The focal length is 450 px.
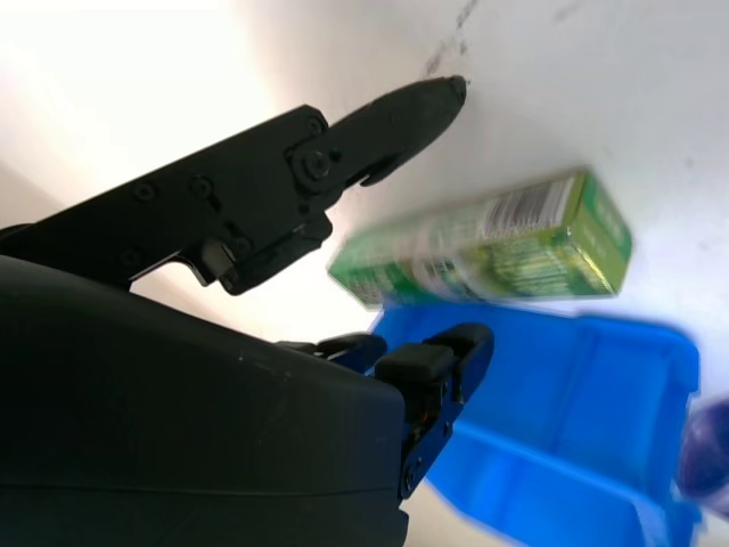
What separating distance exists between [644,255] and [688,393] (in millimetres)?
61

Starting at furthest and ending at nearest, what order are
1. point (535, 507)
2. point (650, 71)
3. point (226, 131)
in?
point (535, 507) > point (226, 131) > point (650, 71)

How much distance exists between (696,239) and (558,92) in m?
0.07

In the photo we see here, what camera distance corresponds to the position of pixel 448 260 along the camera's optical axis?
6.85 inches

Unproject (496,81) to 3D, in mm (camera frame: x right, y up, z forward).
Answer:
(38, 59, 137)

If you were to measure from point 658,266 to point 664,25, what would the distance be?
85mm

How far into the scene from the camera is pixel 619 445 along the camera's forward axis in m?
0.16

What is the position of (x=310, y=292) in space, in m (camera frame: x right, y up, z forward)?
(-0.048, -0.013, 0.337)

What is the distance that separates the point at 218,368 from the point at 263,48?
0.523ft

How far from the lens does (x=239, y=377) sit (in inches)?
2.48

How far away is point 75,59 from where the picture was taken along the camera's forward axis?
0.26 meters

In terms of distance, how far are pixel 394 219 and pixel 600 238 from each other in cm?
10.3

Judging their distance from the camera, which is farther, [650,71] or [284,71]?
[284,71]

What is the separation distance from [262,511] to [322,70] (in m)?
0.16

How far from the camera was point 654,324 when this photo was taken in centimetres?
18.1

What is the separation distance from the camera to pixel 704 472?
189mm

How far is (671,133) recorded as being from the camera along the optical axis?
12.1cm

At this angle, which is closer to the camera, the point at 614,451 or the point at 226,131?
the point at 614,451

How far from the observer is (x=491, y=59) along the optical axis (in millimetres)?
133

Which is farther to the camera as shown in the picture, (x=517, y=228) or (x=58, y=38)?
(x=58, y=38)

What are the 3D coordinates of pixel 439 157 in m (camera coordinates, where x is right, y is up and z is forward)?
(0.026, 0.046, 0.177)

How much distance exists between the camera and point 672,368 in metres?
0.17

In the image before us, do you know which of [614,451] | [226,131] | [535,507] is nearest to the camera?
[614,451]
